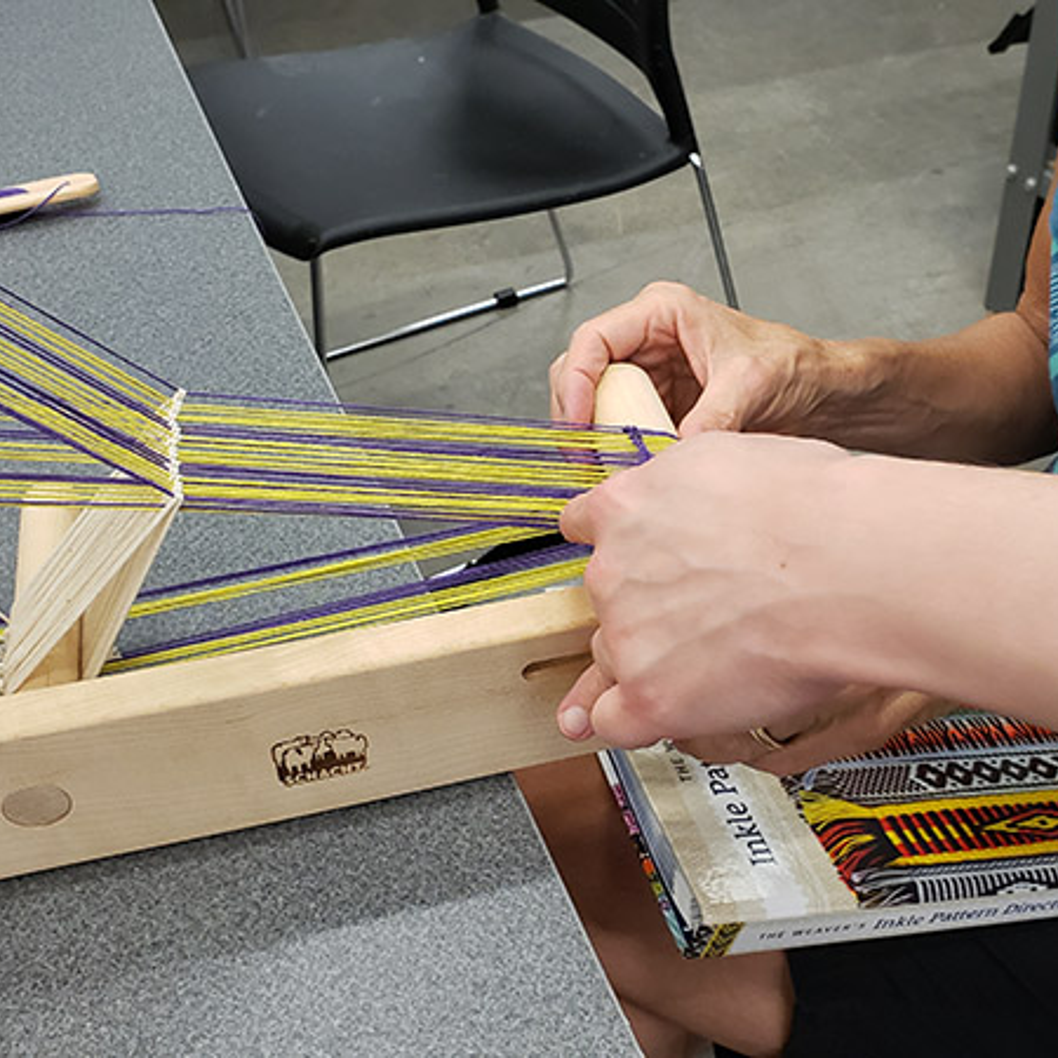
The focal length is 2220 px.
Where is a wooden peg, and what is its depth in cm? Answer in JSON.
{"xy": [31, 563], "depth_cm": 90.1}
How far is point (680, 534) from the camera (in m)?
0.823
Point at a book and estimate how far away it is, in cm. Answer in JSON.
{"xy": [908, 838], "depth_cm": 90.1}
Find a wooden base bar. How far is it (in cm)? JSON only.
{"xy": [224, 744], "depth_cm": 83.7}
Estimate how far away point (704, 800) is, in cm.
91.1
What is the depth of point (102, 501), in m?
0.844
